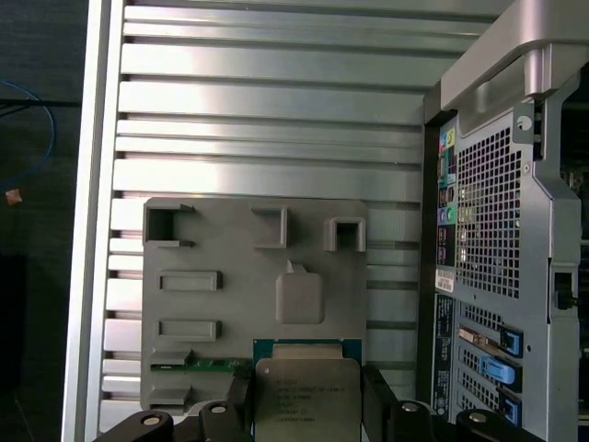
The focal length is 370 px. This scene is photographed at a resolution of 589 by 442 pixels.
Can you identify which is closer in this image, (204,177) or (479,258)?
(479,258)

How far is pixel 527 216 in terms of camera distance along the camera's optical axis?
8.44 inches

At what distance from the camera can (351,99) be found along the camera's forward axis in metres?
0.37

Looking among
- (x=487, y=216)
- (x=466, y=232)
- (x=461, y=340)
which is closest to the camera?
(x=487, y=216)

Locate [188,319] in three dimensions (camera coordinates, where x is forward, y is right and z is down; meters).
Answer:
(0.350, -0.103, 0.090)

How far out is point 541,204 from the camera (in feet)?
0.66

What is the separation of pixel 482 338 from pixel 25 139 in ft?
4.71

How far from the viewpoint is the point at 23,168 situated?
1193 mm

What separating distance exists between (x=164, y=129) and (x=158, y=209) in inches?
3.47

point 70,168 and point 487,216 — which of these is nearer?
point 487,216

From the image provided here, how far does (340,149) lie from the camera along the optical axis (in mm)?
365

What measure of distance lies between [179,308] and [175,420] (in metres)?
0.11

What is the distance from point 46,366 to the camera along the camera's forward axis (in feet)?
3.83

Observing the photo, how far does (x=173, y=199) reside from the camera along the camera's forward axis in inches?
14.07

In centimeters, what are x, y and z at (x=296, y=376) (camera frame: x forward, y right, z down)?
(14.1, 0.1, 5.8)

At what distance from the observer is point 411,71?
368 millimetres

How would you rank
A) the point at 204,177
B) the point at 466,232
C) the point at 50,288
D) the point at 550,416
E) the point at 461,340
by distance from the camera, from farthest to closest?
the point at 50,288 → the point at 204,177 → the point at 461,340 → the point at 466,232 → the point at 550,416

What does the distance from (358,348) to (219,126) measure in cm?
27.9

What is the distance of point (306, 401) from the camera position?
0.461ft

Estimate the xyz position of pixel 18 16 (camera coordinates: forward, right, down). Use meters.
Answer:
(1.207, -0.923, -0.700)

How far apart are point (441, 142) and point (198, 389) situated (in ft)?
1.09

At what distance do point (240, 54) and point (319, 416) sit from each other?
34.2 cm

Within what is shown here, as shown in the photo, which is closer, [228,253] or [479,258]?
[479,258]
